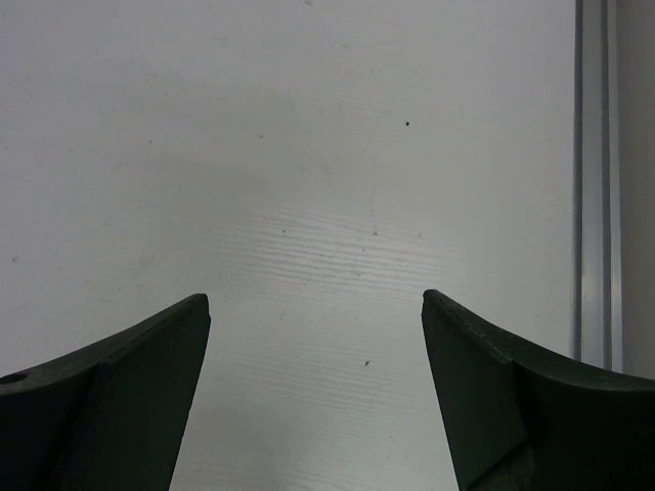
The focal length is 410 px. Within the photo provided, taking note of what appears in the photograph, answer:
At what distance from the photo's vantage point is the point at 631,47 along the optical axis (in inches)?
16.97

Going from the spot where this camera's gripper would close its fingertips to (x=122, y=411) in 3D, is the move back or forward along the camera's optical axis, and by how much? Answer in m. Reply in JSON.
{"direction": "back", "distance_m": 0.063}

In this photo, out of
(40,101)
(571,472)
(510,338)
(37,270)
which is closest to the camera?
(571,472)

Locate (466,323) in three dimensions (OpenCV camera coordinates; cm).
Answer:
(3.6, 2.0, 10.7)

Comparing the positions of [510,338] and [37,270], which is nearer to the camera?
[510,338]

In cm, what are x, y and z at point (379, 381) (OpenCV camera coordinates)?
(3.8, 10.1, 30.8)

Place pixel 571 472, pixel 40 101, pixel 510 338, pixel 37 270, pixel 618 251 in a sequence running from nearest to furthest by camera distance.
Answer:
pixel 571 472, pixel 510 338, pixel 37 270, pixel 40 101, pixel 618 251

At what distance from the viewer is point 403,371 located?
0.312m

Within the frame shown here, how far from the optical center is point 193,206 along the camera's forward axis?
31.6 centimetres

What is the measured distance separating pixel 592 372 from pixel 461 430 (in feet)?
0.139

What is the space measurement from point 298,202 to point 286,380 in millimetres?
138

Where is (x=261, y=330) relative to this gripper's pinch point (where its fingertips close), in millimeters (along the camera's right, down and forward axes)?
(-46, 43, 155)

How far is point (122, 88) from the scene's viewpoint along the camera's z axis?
0.327m

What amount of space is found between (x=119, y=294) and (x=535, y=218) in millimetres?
347

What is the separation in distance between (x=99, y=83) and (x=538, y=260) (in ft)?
1.299

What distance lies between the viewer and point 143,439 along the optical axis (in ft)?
0.315

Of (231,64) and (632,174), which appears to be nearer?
(231,64)

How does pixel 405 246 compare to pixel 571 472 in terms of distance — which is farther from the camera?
pixel 405 246

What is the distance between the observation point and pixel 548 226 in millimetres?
356

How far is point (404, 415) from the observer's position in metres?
0.305

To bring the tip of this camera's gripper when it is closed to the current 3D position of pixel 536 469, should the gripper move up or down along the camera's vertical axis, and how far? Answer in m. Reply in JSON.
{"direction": "down", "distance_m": 0.019}

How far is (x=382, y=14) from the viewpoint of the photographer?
0.377 metres

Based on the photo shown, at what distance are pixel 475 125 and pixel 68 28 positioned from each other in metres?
0.358

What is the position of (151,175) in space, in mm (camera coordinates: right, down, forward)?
(-139, -57, 316)

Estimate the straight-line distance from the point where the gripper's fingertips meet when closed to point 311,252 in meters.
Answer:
0.173

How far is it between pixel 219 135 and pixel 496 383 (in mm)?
303

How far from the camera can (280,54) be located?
354 millimetres
